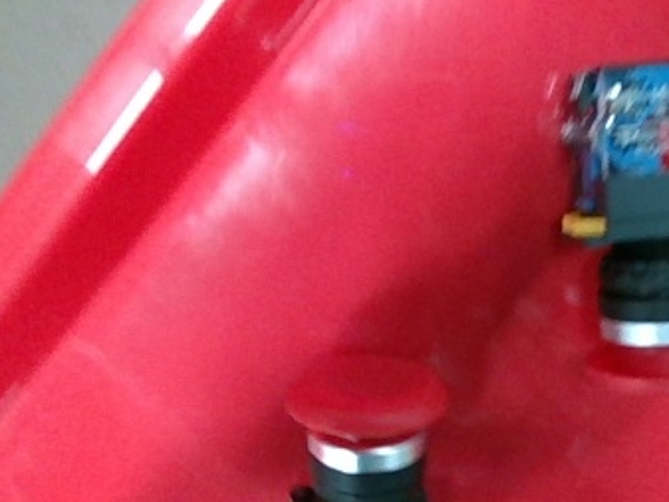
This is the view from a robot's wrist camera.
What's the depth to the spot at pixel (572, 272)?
19.9 cm.
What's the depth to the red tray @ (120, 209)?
19.3 cm.
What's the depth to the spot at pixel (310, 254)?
20.1 cm.
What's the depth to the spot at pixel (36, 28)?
19.6 cm.
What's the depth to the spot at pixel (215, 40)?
17.3 cm.
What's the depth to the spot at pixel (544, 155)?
19.5 cm.
